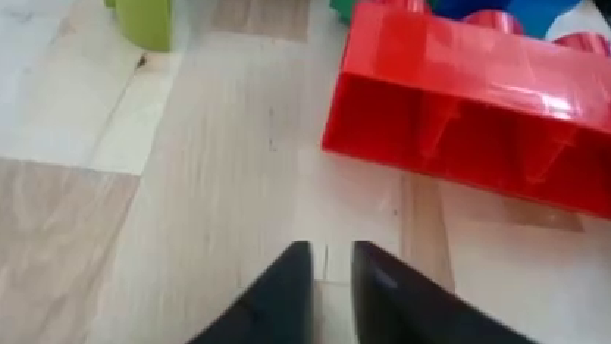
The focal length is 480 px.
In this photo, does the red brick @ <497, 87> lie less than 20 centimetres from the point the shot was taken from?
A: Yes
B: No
A
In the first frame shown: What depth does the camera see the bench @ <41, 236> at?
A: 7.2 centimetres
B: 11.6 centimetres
B
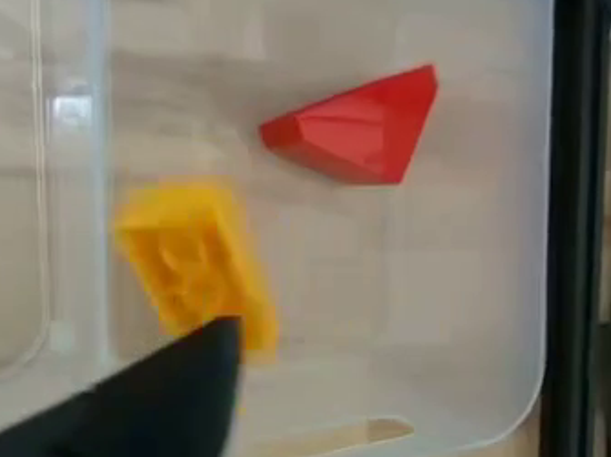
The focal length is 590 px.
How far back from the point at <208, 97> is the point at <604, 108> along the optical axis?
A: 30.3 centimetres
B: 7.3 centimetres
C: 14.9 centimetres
B
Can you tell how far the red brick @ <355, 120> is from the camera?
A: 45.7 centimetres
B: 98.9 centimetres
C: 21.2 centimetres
C
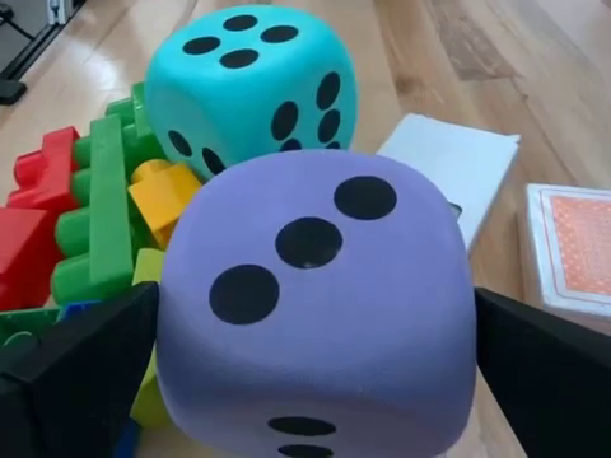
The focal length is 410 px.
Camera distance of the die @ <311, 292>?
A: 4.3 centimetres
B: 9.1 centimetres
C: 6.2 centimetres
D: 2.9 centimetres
B
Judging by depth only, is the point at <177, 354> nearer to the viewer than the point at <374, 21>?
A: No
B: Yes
B
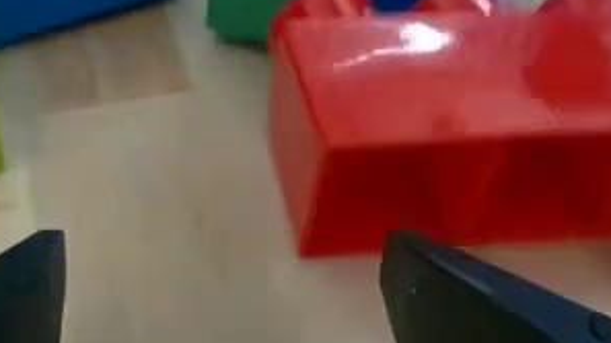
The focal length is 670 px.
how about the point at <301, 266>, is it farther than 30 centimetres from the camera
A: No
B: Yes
A
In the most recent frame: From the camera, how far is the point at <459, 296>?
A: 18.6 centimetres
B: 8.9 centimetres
B
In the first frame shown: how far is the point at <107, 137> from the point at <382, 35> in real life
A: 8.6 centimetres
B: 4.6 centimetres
A
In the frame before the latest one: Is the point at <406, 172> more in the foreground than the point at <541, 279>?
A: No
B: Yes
B
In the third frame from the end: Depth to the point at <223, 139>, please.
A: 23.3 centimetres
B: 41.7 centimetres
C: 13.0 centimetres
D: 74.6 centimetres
A
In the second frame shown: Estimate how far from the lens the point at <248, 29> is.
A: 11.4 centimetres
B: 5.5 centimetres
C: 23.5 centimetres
C
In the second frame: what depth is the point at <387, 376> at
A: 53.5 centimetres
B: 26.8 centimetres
B
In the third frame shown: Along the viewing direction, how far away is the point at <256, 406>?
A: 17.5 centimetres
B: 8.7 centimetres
B
